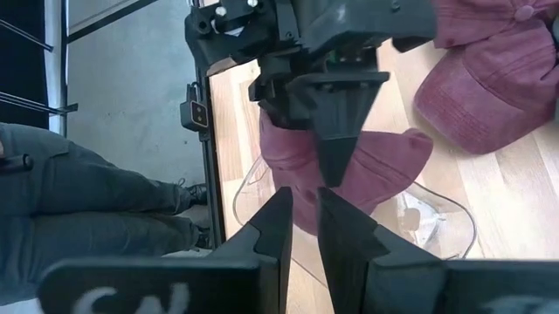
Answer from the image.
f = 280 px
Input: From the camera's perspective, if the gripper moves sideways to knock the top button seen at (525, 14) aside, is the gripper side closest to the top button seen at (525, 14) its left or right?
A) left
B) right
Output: B
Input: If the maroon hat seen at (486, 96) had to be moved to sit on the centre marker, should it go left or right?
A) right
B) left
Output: B
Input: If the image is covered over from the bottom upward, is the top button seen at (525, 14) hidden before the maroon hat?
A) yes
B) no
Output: B
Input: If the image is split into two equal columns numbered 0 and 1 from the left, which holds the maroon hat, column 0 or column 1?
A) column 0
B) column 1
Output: B
